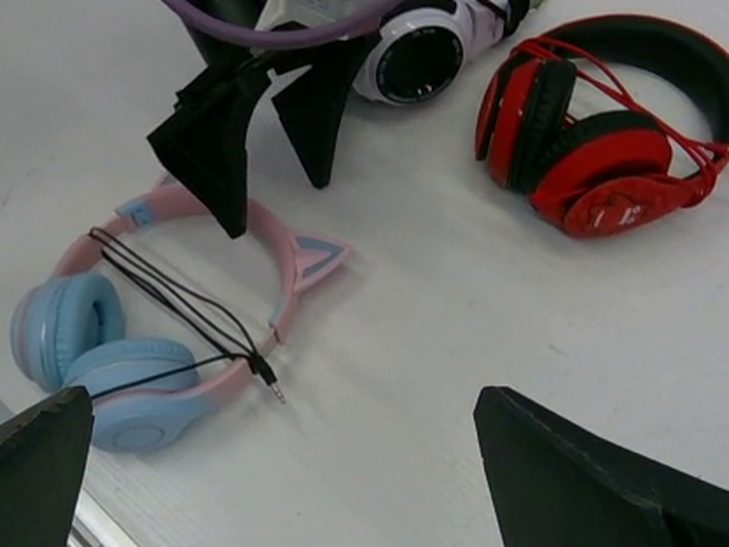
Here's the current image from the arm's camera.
[request] State whether the red-and-black headphones at (593, 172) appears left or right of the gripper.
[reply] Easy: right.
[request] How far should I advance the hand so its fingertips are level with the white-and-black headphones at (469, 4)? Roughly is fine.
[reply] About 16 in.
[request] Ignoring left-right and up-down, how far ahead of the fingers along the gripper's pointing direction is the blue ear cup at (69, 315)? Roughly is fine.
[reply] 8 in in the pointing direction.
[request] How far should the hand move laterally to line up with the white-and-black headphones at (469, 4)? Roughly is fine.
[reply] Probably 5 in to the right.
[request] Suppose you drive the end effector forward by 4.8 in. Would you still come up short of the red-and-black headphones at (593, 172)? Return a boolean.
[reply] true
[request] I need to center on the blue ear cup at (69, 315). Shift left or right?
[reply] Left, judging by the image.
